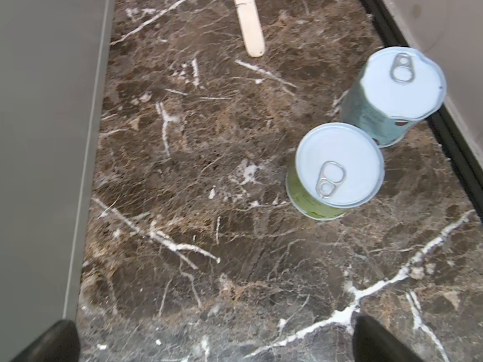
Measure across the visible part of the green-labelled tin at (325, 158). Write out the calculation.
True size: about 7.4 cm
Edges: (310, 131), (353, 207)
Size in the image = sqrt((353 - 310)^2 + (207 - 131)^2) = 87 px
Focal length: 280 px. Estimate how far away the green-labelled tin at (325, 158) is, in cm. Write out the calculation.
Depth = focal length * true size / size in the image = 280 * 7.4 / 87 = 23.8 cm
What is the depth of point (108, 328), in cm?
28.7
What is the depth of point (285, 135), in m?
0.33
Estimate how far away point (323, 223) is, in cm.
29.9
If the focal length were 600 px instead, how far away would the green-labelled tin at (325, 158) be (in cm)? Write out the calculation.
Depth = focal length * true size / size in the image = 600 * 7.4 / 87 = 51.0 cm
